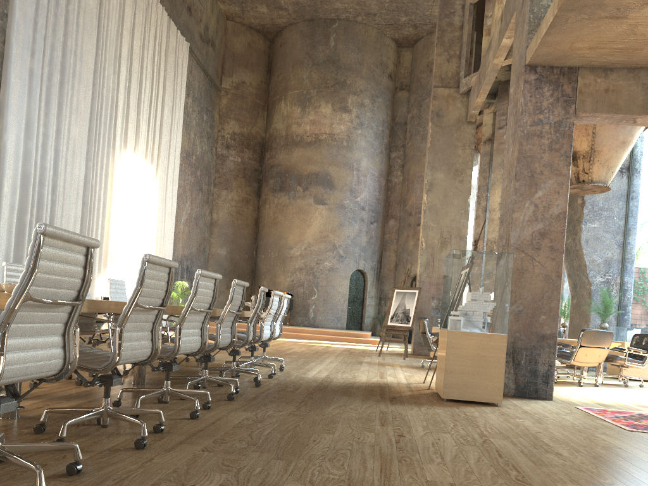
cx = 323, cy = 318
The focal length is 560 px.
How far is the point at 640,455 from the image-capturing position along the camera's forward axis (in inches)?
146

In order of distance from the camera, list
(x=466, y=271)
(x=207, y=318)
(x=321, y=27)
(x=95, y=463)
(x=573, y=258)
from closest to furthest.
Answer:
(x=95, y=463) → (x=207, y=318) → (x=573, y=258) → (x=321, y=27) → (x=466, y=271)

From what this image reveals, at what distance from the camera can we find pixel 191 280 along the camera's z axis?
62.8 feet

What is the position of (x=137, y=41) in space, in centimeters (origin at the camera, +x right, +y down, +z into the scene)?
(-455, -675, 1357)

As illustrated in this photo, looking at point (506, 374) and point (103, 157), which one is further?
point (103, 157)

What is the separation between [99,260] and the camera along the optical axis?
12.5 meters

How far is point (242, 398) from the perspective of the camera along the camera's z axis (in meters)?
4.82

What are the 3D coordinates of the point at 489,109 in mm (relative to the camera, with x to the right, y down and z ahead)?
(4224, -5336, 14195)

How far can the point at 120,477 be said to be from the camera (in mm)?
2420

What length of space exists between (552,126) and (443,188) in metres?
7.04

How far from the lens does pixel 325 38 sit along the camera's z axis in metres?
20.2

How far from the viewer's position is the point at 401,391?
620 cm

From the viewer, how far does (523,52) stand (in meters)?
6.52

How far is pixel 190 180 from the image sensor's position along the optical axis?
18.3m

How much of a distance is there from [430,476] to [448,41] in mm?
13275

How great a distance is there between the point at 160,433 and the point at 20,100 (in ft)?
28.5

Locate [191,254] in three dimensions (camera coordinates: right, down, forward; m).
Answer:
(-4.52, -2.16, 18.96)

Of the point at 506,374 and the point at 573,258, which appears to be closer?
the point at 506,374

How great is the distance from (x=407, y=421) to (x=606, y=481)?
162cm

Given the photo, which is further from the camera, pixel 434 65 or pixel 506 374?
pixel 434 65

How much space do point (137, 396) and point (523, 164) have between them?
4916mm

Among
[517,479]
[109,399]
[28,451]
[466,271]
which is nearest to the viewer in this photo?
[28,451]

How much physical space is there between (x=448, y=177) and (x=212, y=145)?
10.3m
